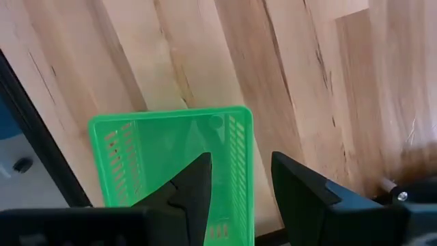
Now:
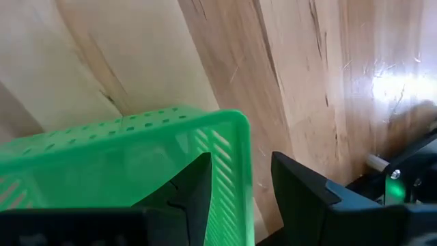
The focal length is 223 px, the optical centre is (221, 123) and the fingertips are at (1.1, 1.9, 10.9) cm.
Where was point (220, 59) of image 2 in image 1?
[251, 85]
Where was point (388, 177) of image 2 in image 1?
[394, 197]
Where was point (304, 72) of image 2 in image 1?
[313, 98]
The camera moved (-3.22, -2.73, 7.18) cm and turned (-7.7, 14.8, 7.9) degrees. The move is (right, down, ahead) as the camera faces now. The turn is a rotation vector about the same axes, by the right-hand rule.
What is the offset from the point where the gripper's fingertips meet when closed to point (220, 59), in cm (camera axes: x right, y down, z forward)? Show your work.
Same point in image 1: (251, 85)
Lens distortion: small
With the camera's turn undone = (251, 85) rotated by (7.7, -14.8, -7.9) degrees = (185, 53)
Parallax in x = 185 − 220 = -35 px
Pixels from centre = 185 − 221 = -36 px
Depth = (focal length × move right − pixels from centre × move ahead) ÷ parallax = (223 × (-3.22) − (-36) × 7.18) ÷ (-35) = (-718.06 − (-258.48)) ÷ (-35) = -459.58 ÷ (-35) = 13.1 cm
Right of the camera = (x − centre x) × depth ÷ focal length = (220 − 221) × 13.1 ÷ 223 = -0.1 cm
Down from the camera = (y − centre y) × depth ÷ focal length = (59 − 123) × 13.1 ÷ 223 = -3.8 cm
From the fingertips = (right, down, depth) − fingertips = (-0.1, -3.8, 13.1) − (1.1, 1.9, 10.9) = (-1.2, -5.7, 2.2) cm
Between the fingers? no
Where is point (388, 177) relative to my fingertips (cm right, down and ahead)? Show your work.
Same point in image 1: (394, 197)
Lens distortion: small
With the camera's turn undone = (394, 197) rotated by (7.7, -14.8, -7.9) degrees = (318, 140)
Parallax in x = 318 − 388 = -70 px
Pixels from centre = 318 − 221 = 97 px
Depth = (focal length × move right − pixels from centre × move ahead) ÷ parallax = (223 × (-3.22) − 97 × 7.18) ÷ (-70) = (-718.06 − 696.46) ÷ (-70) = -1414.52 ÷ (-70) = 20.2 cm
Right of the camera ≈ 15.3 cm
Down from the camera ≈ 4.9 cm
From the fingertips = (right, down, depth) − fingertips = (15.3, 4.9, 20.2) − (1.1, 1.9, 10.9) = (14.2, 3.0, 9.3) cm
Between the fingers? no
